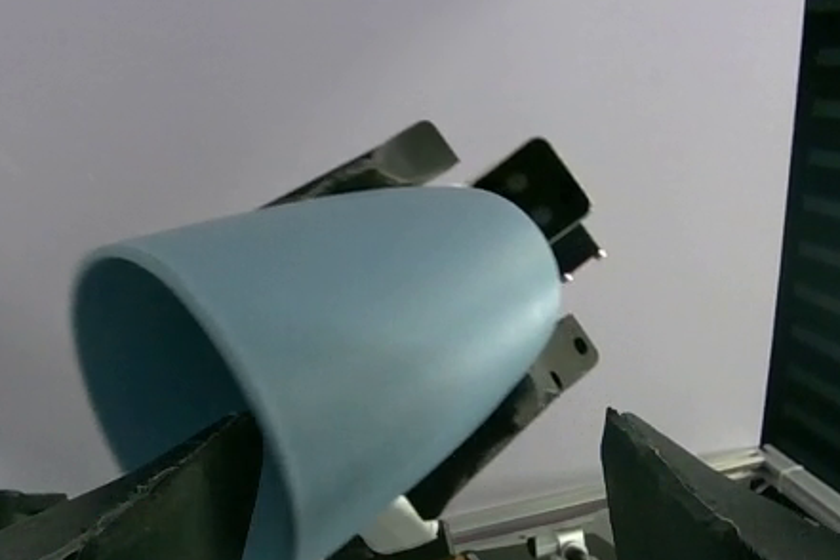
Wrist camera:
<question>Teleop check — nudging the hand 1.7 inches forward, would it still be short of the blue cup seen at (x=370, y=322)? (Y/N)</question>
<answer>N</answer>
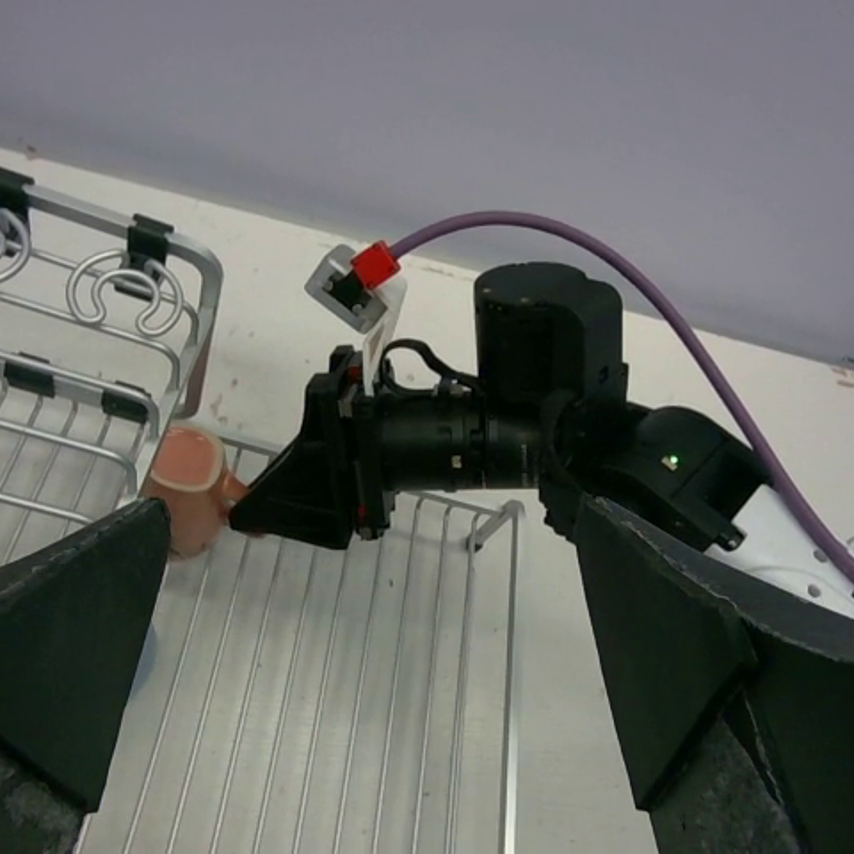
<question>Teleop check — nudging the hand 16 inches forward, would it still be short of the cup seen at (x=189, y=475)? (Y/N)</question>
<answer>N</answer>
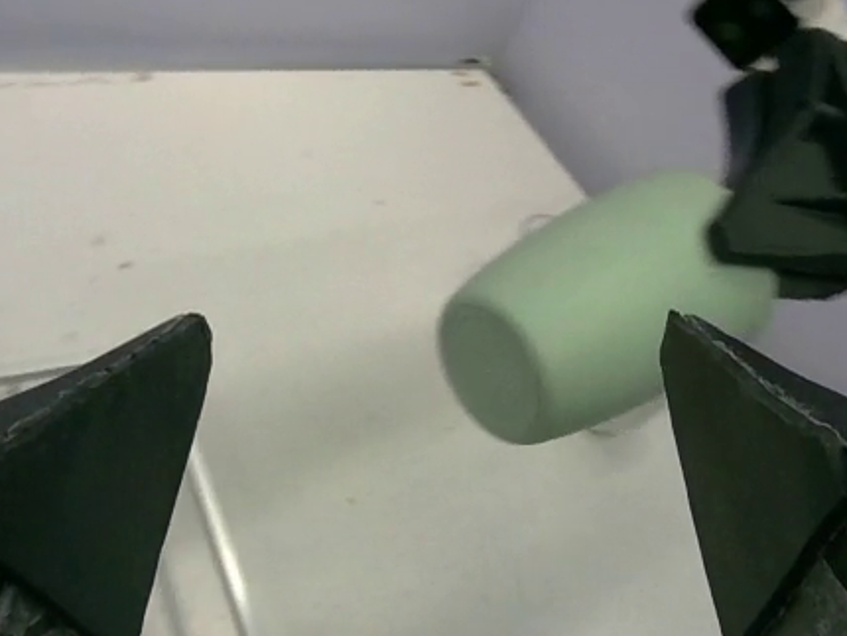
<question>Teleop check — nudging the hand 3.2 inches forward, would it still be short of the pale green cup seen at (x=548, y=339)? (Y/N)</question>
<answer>N</answer>
